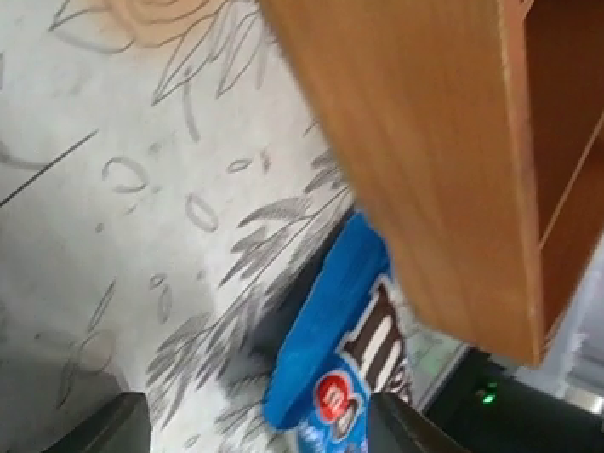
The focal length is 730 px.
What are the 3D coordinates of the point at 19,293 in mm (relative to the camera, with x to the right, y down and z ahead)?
(-45, 11, 113)

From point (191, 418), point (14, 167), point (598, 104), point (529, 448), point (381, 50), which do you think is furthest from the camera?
point (529, 448)

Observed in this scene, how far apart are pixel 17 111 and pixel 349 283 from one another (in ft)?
0.358

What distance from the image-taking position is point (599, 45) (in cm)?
20.8

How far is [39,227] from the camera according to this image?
11.3cm

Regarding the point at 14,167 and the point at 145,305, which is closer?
the point at 14,167

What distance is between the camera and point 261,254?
0.563ft

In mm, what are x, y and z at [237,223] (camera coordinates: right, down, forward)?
(-14, 0, 159)

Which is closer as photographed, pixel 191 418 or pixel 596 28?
pixel 191 418

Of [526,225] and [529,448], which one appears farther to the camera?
[529,448]

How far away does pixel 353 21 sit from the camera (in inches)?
5.19

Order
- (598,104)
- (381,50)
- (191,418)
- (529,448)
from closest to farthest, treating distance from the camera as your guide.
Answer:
(381,50) → (191,418) → (598,104) → (529,448)

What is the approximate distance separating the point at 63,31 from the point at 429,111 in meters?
0.070

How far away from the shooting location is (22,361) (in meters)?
0.118

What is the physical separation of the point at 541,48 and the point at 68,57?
0.147 meters

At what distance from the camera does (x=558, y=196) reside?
192mm

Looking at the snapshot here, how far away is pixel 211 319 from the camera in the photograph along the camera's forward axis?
0.532 ft

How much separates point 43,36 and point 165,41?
0.082ft

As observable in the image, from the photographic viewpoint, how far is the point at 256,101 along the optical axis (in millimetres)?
152

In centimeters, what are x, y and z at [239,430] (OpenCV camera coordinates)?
(-1.7, 5.4, 18.9)

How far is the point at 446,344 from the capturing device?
32.8cm

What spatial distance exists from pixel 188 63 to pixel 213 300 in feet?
0.174
